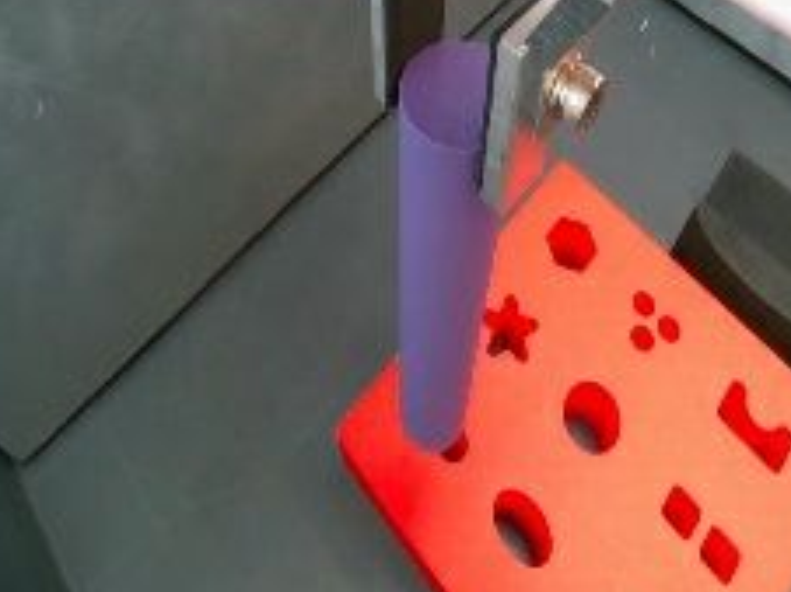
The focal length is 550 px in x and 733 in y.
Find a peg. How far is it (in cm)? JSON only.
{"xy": [442, 257], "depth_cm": 18.0}
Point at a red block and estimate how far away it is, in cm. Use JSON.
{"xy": [680, 572], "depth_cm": 30.2}
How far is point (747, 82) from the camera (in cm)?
53.0
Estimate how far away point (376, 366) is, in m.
0.407
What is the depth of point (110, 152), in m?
0.385
